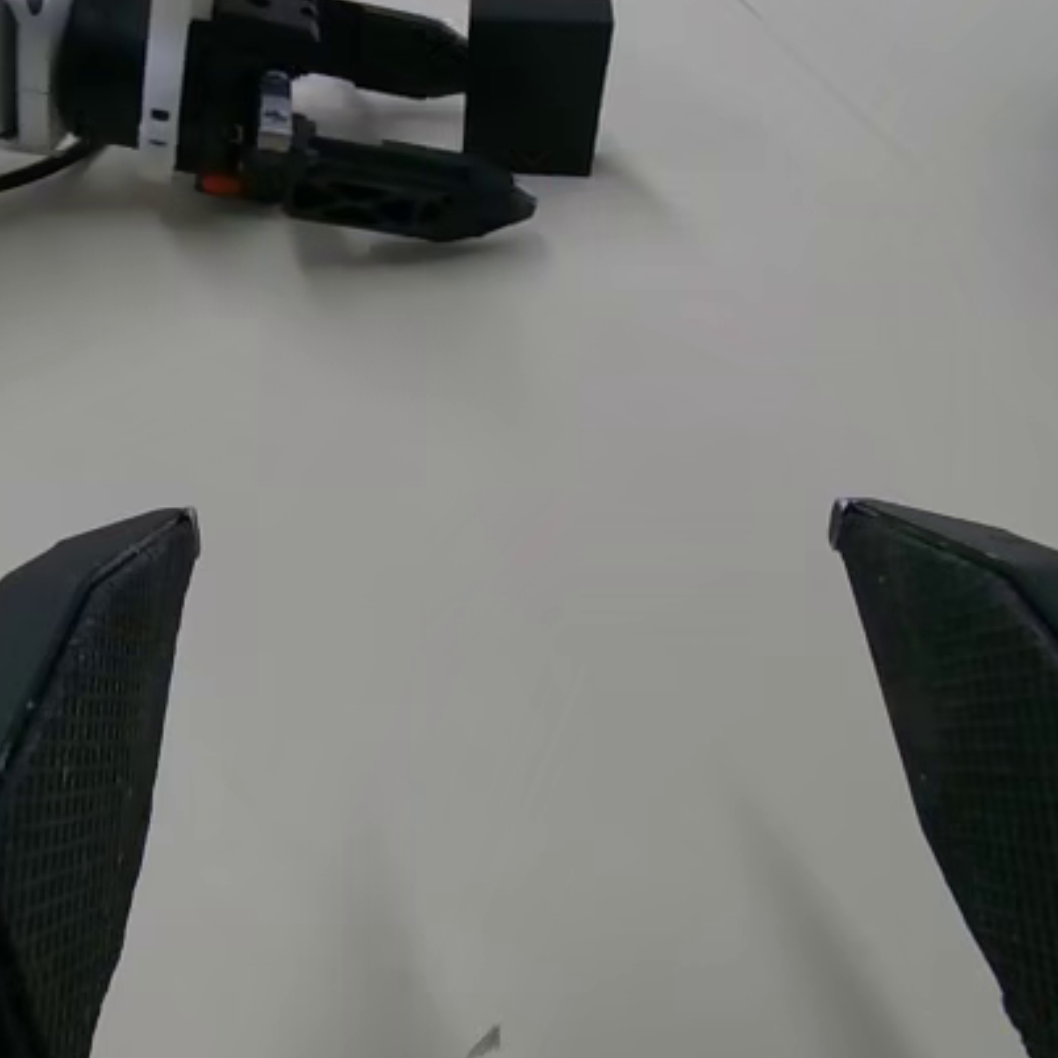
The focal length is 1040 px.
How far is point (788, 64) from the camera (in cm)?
40.9
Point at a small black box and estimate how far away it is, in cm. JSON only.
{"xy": [540, 48], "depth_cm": 31.5}
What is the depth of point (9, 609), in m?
0.075
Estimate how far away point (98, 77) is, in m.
0.297
